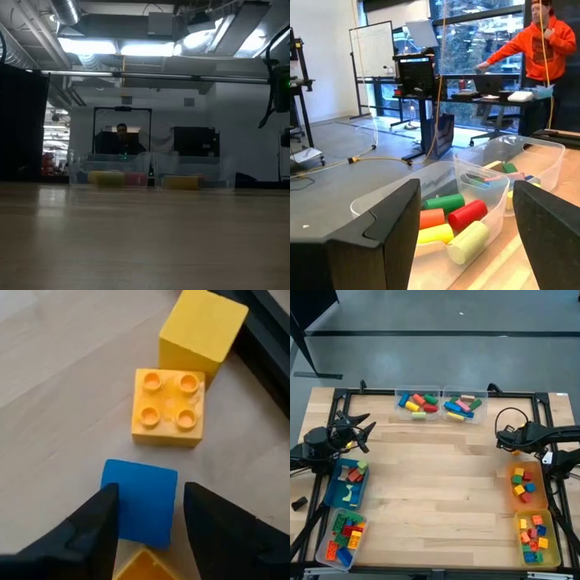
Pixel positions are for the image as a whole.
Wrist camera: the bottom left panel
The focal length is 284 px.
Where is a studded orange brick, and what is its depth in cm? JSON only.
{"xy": [169, 407], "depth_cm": 12.9}
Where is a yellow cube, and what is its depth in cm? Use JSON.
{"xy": [201, 331], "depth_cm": 12.4}
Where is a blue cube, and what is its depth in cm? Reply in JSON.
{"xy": [141, 499], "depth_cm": 11.1}
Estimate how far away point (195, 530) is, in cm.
10.3
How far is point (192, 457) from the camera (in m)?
0.14
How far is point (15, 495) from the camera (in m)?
0.15
